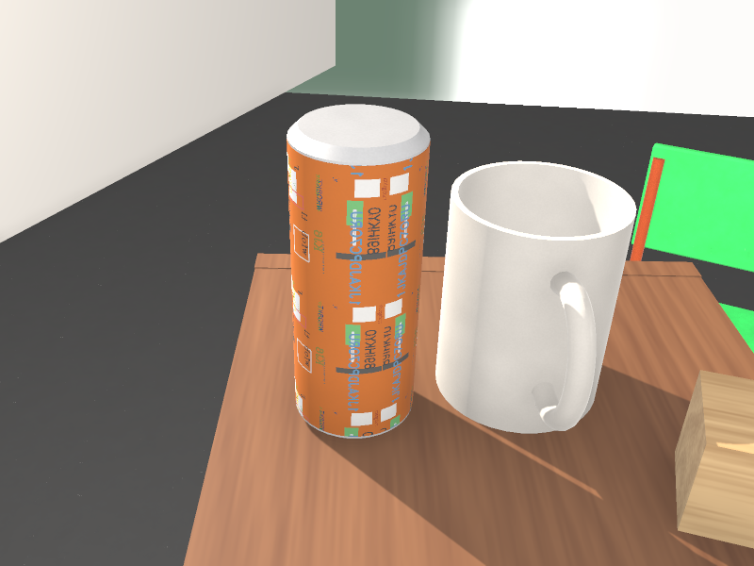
Before I go further, how long is the can?

It measures roughly 138 millimeters.

For my lab report, what is the width of the mug?

About 73 millimeters across.

Jaw opening for the can?

roughly 51 millimeters

